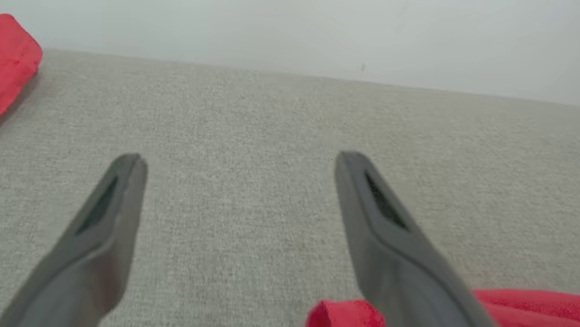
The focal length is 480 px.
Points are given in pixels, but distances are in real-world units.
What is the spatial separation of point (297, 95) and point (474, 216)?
14.4cm

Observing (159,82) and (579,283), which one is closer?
(579,283)

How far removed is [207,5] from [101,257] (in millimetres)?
584

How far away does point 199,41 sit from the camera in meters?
0.642

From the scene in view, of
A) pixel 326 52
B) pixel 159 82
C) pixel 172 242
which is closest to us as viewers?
pixel 172 242

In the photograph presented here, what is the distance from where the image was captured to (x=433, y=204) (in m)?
0.284

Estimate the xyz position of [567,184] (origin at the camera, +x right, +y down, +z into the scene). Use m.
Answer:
(0.176, 0.012, 0.332)

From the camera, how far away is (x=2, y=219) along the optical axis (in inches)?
8.33

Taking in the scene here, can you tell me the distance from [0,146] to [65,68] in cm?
10.0

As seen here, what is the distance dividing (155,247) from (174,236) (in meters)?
0.011

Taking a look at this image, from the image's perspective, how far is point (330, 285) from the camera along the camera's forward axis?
0.225m

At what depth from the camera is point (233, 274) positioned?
0.218 meters

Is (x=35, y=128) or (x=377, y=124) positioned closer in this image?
(x=35, y=128)

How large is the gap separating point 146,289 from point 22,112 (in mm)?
153

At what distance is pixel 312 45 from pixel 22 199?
51.9cm

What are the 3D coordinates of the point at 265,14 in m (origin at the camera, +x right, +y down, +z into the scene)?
(-0.033, -0.203, 0.633)

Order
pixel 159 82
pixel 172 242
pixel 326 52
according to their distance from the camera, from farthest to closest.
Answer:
pixel 326 52
pixel 159 82
pixel 172 242

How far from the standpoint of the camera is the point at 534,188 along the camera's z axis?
0.321 m

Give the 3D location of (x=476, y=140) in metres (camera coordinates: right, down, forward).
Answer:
(0.130, -0.018, 0.357)

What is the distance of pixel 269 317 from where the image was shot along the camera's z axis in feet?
0.677

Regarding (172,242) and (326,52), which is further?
(326,52)

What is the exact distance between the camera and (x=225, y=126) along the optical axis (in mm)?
306

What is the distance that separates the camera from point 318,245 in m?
0.243
